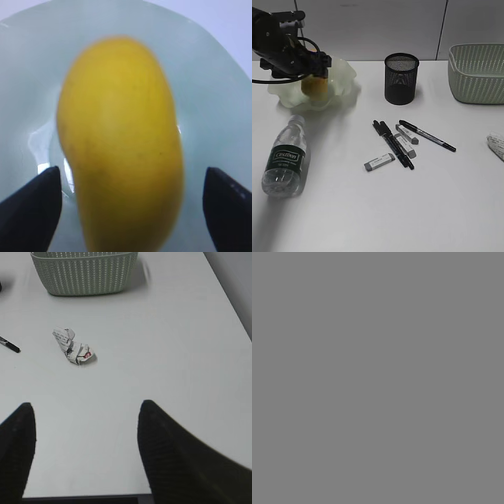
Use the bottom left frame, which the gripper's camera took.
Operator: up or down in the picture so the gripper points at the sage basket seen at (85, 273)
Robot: up
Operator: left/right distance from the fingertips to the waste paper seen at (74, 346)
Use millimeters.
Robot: left 17 mm
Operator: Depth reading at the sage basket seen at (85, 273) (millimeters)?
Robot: 473 mm
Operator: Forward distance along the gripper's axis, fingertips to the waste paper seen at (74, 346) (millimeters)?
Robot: 302 mm
